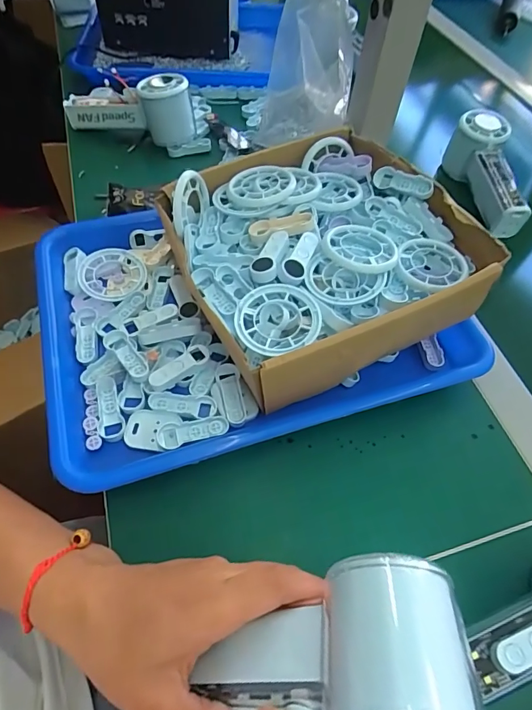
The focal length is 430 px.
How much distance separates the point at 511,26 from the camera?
725 millimetres

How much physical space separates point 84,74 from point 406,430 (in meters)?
0.595

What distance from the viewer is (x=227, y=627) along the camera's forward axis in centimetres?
19.7

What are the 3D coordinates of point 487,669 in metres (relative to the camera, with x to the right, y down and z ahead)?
(0.113, 0.161, 0.221)

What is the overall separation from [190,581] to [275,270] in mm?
202

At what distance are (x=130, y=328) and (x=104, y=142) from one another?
30.2 cm

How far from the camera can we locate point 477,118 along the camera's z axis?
47.4cm

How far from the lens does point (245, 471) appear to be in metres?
0.315

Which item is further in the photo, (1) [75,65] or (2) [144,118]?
(1) [75,65]

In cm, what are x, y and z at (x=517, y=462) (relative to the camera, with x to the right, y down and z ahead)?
(18.6, 7.9, 32.1)

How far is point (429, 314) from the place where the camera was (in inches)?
11.31

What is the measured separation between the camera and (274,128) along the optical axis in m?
0.439

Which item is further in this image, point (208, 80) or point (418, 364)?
point (208, 80)

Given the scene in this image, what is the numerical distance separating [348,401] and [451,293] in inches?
3.94

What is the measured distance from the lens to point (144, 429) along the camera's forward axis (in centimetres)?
31.7

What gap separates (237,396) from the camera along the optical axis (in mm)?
330

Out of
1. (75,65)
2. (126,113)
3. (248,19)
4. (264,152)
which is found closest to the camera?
(264,152)

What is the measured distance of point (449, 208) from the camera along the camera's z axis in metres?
0.341

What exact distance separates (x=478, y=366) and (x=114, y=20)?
65.0 cm

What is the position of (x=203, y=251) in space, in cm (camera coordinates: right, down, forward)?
(-4.8, -8.0, 33.7)

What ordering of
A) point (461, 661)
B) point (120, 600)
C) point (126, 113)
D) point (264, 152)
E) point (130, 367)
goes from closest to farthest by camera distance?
point (461, 661) < point (120, 600) < point (130, 367) < point (264, 152) < point (126, 113)

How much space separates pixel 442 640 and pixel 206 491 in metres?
0.185
